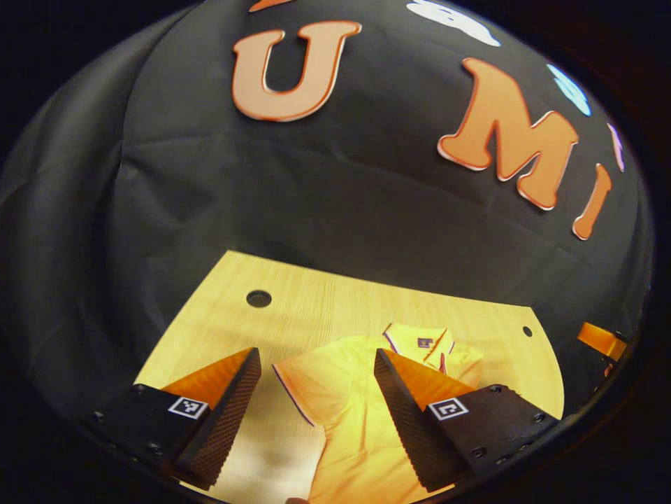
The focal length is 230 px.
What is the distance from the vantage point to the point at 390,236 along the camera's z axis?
518mm

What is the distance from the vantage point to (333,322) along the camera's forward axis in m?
0.43

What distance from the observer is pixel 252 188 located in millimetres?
484

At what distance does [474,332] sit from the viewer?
1.506ft

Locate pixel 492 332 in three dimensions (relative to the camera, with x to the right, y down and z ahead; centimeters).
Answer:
(44.0, 24.4, 46.7)

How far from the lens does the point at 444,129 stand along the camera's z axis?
0.33 m

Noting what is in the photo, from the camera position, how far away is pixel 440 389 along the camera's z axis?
8.5 cm

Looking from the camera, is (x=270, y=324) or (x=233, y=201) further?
(x=233, y=201)

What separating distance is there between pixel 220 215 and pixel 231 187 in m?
0.09

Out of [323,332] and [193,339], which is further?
[323,332]

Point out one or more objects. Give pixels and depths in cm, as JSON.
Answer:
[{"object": "shirt", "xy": [354, 421], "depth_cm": 24.7}, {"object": "table", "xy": [221, 323], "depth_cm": 35.7}]

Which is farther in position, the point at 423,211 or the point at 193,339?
the point at 423,211

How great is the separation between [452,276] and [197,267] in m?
0.73

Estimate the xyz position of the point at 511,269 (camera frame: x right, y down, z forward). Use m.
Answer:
(0.525, 0.055, 0.510)

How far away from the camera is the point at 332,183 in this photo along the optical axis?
1.516 feet

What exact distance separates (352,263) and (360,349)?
265 millimetres

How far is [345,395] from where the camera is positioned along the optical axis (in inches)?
11.37

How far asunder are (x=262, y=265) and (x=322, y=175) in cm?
28.5
